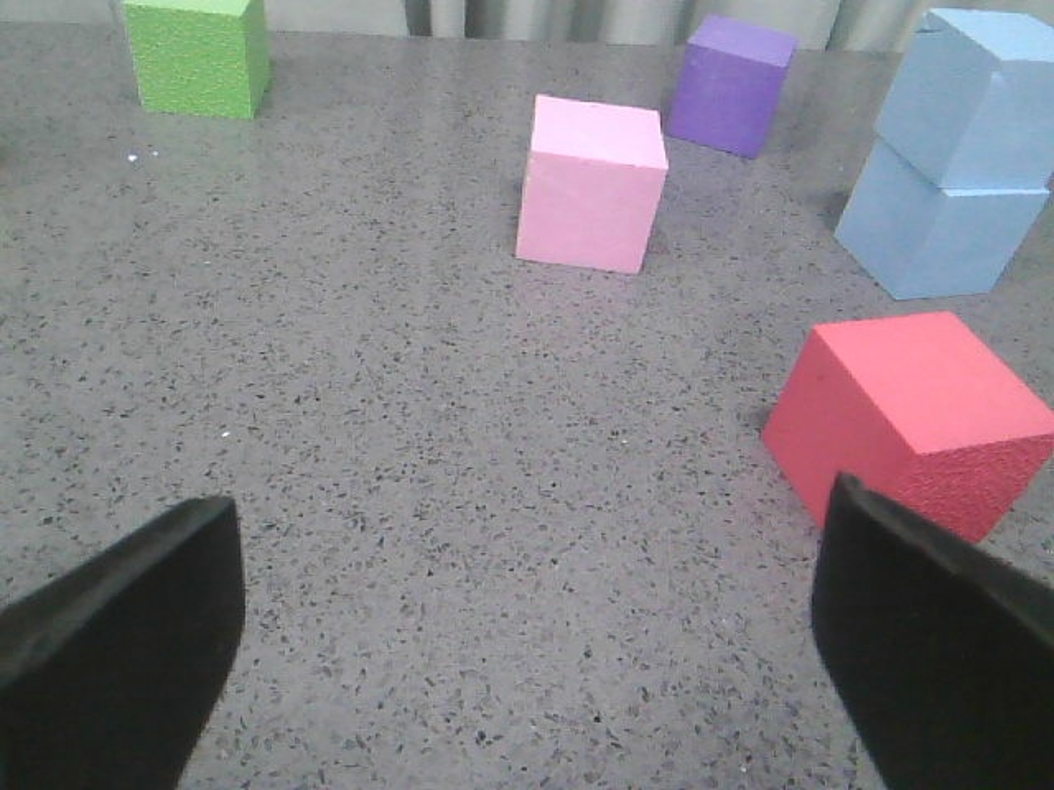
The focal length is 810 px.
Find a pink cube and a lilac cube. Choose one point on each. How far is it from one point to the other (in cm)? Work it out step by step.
Pink cube: pixel (598, 165), depth ≈ 36.1 cm
Lilac cube: pixel (736, 61), depth ≈ 47.9 cm
Difference in the image plane ≈ 12.8 cm
Depth difference = 47.9 - 36.1 = 11.8 cm
Total distance = sqrt(difference in the image plane^2 + depth difference^2) = sqrt(12.8^2 + 11.8^2) = 17.4 cm
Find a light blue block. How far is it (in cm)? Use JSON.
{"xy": [928, 239], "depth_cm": 38.8}
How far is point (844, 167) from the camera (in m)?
0.515
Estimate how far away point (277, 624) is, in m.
0.241
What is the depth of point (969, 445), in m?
0.250
